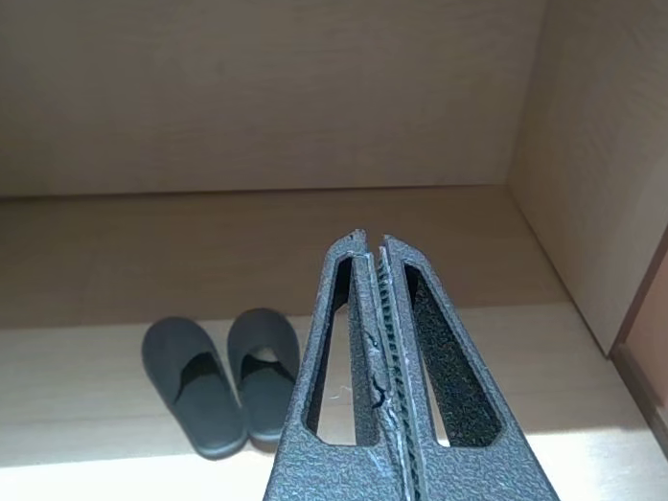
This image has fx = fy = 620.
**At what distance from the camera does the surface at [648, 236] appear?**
0.877 m.

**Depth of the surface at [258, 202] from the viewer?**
1.299 m.

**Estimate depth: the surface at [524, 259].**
1.183 m.

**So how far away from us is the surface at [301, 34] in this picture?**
1.152 m.

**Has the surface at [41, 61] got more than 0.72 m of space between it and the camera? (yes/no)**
Yes.

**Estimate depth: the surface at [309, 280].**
1.111 m.

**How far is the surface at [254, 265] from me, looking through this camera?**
1.142 m.

